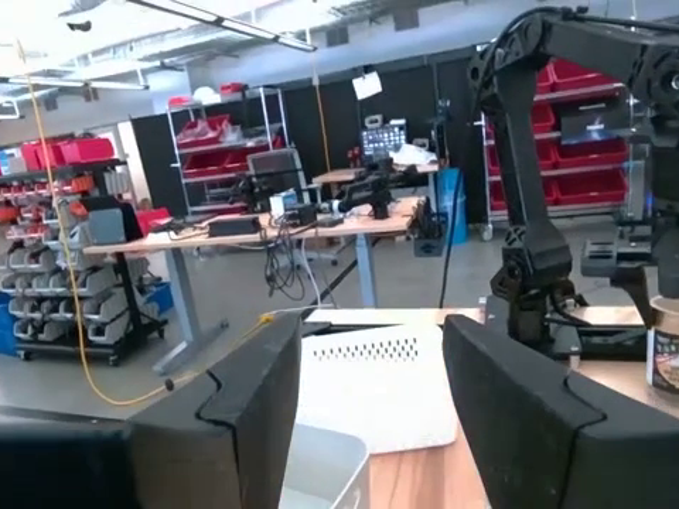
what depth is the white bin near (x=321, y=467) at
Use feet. About 1.4 feet
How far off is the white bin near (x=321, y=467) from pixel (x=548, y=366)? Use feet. About 1.3 feet
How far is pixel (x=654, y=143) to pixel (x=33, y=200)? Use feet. About 10.7 feet
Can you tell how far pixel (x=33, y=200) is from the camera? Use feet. About 9.2 feet
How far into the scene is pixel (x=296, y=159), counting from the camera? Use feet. About 12.7 feet
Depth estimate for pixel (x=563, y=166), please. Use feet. About 13.8 feet
